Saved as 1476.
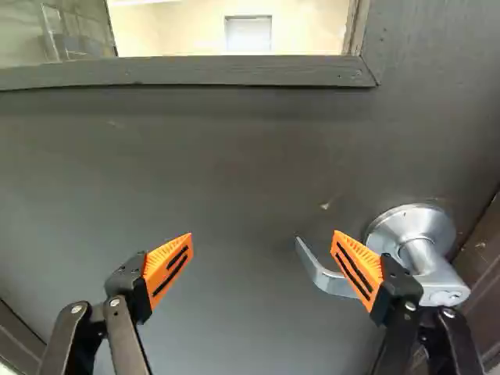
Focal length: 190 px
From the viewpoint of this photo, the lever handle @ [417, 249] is 17 centimetres away.
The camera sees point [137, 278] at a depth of 11 centimetres.
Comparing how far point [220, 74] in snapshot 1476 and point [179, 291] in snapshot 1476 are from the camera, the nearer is point [220, 74] in snapshot 1476.
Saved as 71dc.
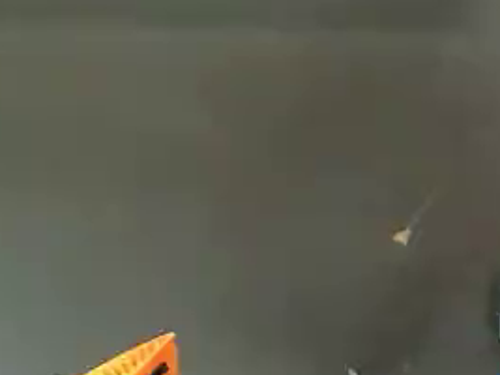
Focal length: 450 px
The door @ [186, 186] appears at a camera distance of 21 centimetres.
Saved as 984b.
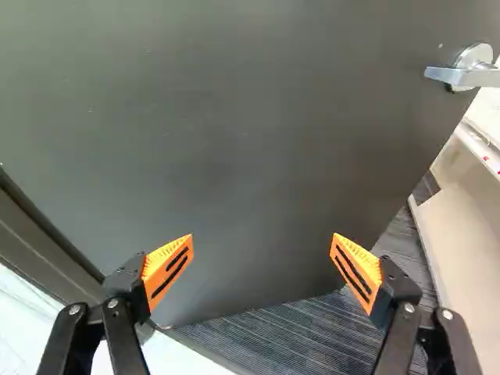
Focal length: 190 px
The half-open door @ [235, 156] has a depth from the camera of 36 centimetres.
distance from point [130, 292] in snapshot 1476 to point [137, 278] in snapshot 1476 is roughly 1 centimetre
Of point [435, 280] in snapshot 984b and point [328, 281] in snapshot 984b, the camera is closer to point [328, 281] in snapshot 984b.
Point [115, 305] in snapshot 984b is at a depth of 10 centimetres.
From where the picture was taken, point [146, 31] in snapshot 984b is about 23 centimetres away.
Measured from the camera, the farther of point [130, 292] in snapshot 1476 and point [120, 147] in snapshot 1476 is point [120, 147] in snapshot 1476.
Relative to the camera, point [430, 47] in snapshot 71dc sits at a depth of 16 centimetres.
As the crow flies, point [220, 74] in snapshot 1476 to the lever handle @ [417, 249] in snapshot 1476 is 23 centimetres.
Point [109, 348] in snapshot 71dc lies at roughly 25 centimetres from the camera.
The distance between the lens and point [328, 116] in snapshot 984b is 35 centimetres.
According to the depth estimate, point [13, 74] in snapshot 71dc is 21 centimetres from the camera.
